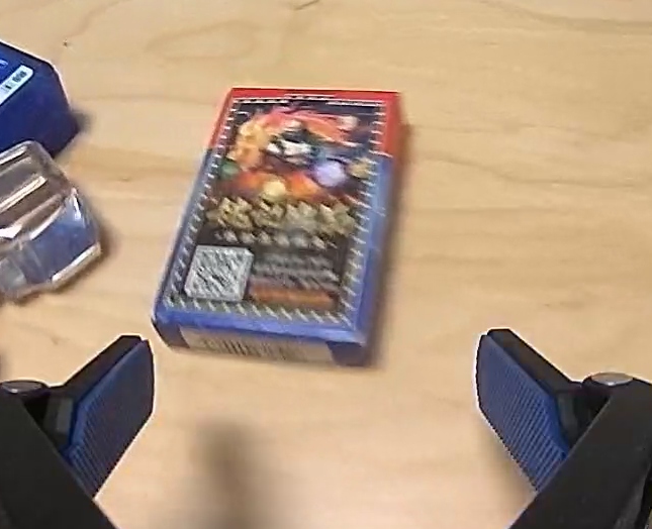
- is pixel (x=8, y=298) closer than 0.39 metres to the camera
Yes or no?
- Yes
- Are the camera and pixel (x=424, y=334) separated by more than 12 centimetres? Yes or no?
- Yes
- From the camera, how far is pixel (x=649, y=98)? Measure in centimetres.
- About 24.0 centimetres
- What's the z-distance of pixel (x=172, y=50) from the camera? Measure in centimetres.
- About 28.9 centimetres
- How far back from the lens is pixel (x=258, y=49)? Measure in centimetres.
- About 28.2 centimetres
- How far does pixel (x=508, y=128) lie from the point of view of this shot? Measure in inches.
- About 9.5 inches
